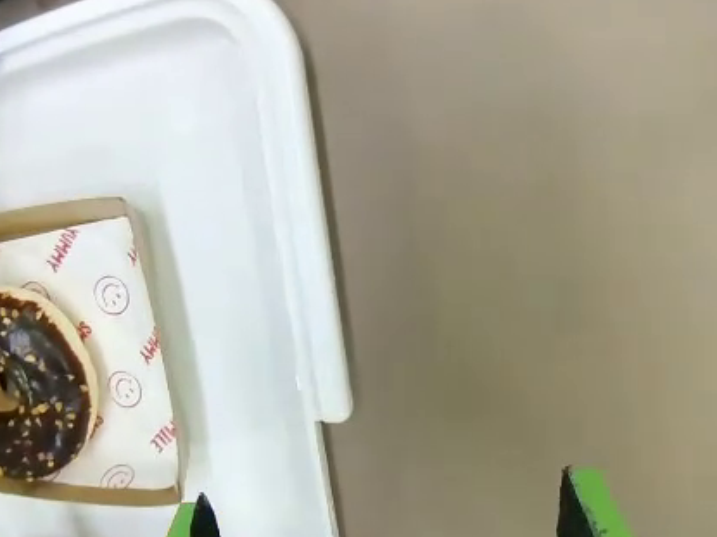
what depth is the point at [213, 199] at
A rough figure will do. 0.24 meters
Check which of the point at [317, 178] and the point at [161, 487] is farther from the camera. the point at [161, 487]
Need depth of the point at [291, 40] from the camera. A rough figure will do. 0.21 meters
